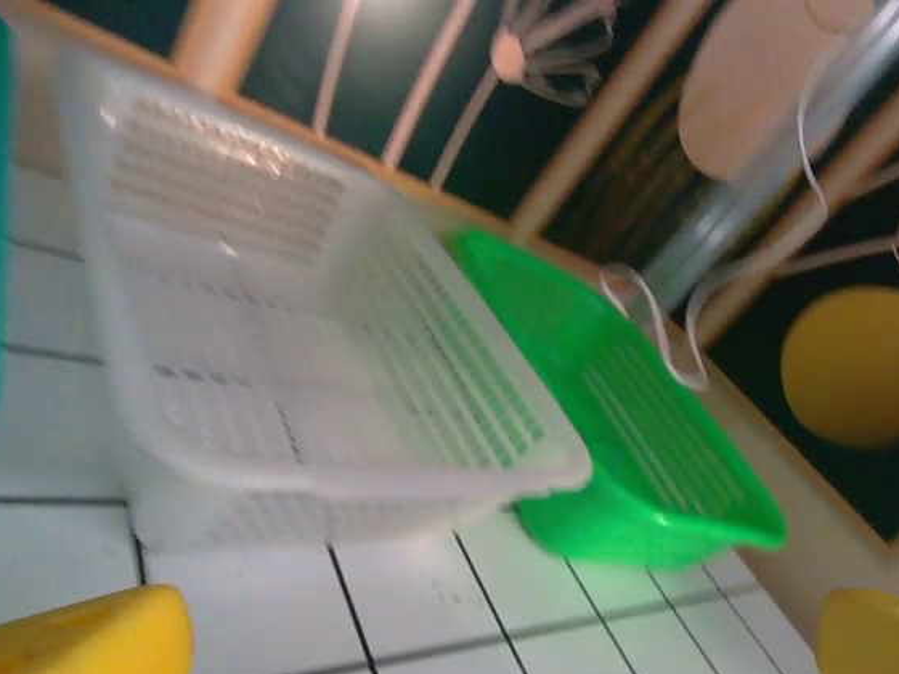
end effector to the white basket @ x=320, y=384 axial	34.1 cm.
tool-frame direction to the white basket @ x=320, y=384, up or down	Down.
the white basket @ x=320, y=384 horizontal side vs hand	Left.
